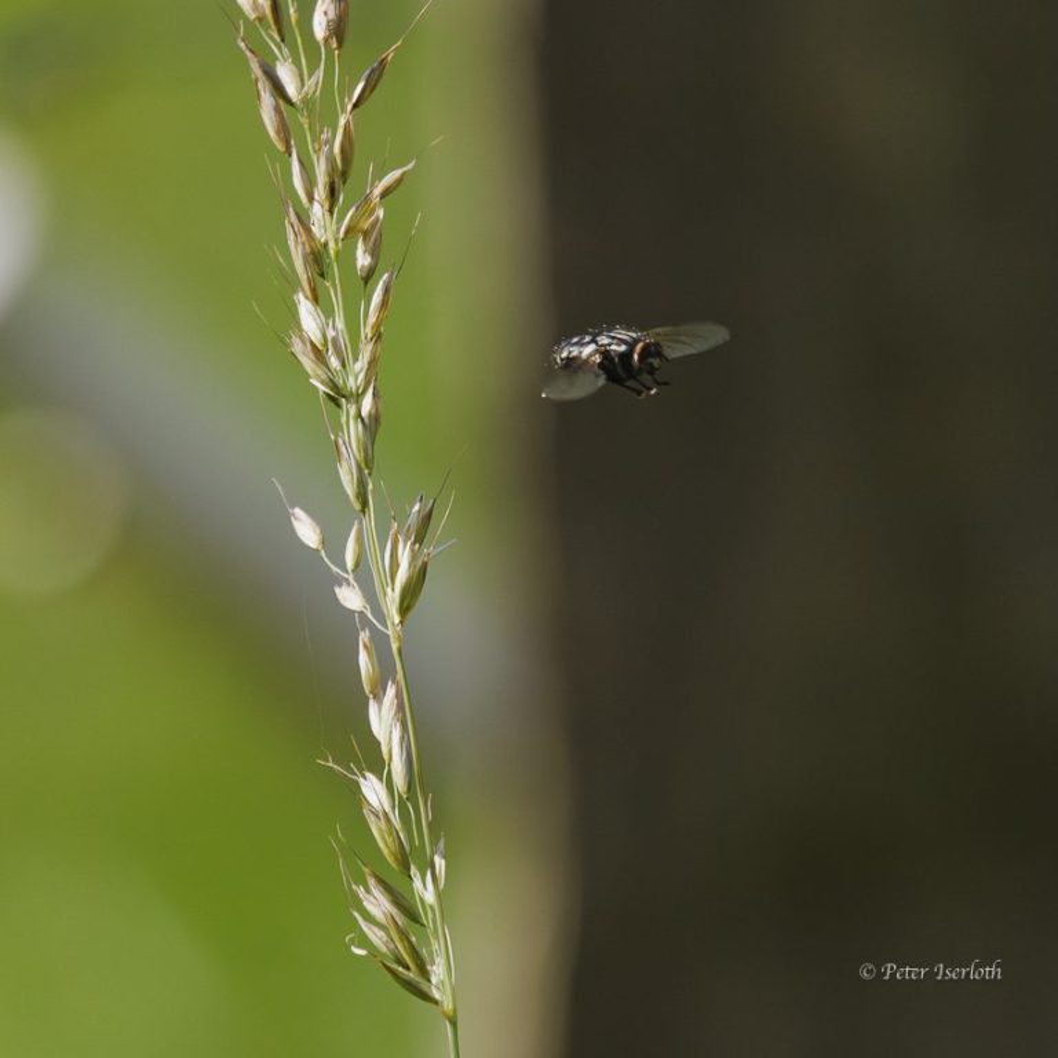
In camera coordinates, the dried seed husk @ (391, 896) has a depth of sixteen centimetres.
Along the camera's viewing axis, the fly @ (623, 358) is nineteen centimetres out.
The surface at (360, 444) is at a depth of fifteen centimetres.
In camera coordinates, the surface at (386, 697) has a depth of sixteen centimetres.
